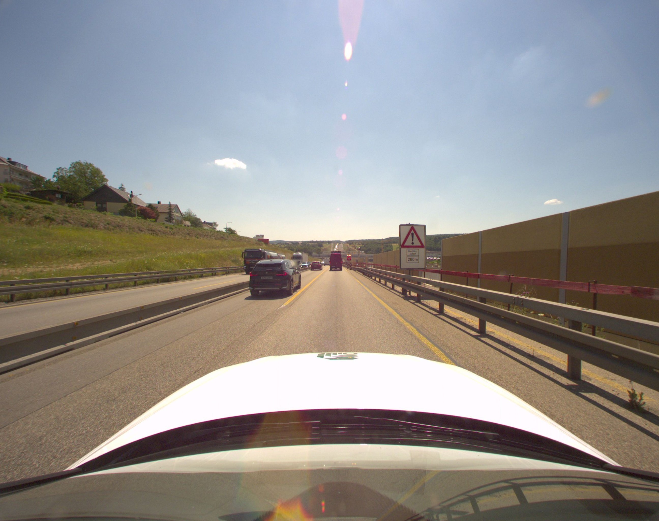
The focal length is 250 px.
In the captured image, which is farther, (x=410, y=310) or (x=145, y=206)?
(x=145, y=206)

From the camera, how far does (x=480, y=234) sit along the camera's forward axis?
13.6m

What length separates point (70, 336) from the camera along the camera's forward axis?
442 centimetres

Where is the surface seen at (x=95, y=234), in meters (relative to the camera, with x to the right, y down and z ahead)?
(-35.29, -3.64, 36.54)

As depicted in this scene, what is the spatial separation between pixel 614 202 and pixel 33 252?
117 feet

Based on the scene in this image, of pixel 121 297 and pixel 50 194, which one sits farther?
pixel 50 194

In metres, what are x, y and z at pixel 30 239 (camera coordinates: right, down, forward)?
(-30.09, -1.91, 24.43)

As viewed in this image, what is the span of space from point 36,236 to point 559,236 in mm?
45216

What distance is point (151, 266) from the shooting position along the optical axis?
22.8m

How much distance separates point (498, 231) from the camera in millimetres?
12085

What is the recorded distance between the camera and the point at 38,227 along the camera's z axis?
30.6 m

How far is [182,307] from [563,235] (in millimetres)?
12880

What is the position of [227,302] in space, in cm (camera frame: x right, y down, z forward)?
(-403, 160, 929)

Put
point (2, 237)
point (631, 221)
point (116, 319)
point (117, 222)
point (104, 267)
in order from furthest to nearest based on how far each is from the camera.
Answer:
point (117, 222), point (2, 237), point (104, 267), point (631, 221), point (116, 319)

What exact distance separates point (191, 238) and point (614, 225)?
2814 inches

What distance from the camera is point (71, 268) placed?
1816 cm

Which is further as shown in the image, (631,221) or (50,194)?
(50,194)

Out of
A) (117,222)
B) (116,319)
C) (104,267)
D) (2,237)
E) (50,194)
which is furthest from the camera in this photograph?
(50,194)

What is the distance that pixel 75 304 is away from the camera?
31.6 feet

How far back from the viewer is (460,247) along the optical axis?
621 inches

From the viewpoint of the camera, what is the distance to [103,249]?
27834mm

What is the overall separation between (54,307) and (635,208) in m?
18.3

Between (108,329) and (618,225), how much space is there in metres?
13.1
